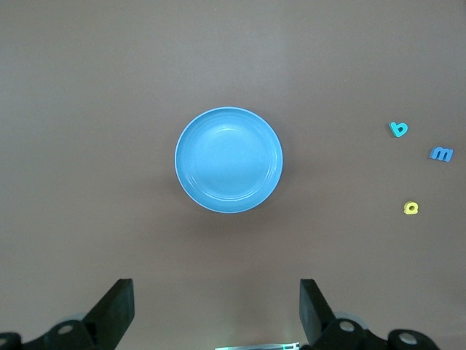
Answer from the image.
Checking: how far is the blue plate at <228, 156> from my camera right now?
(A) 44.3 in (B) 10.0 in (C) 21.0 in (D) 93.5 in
C

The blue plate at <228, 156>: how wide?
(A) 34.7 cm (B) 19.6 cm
B

